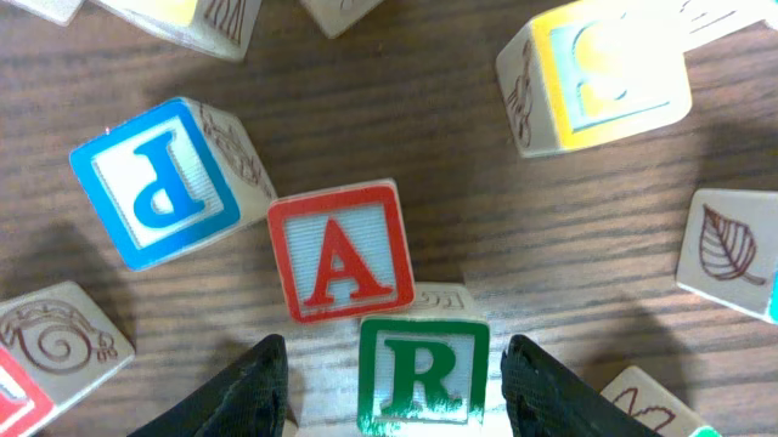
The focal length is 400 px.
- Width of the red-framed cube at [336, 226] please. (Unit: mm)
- Around 29 mm across.
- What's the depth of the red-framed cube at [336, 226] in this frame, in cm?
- I'd estimate 9 cm.
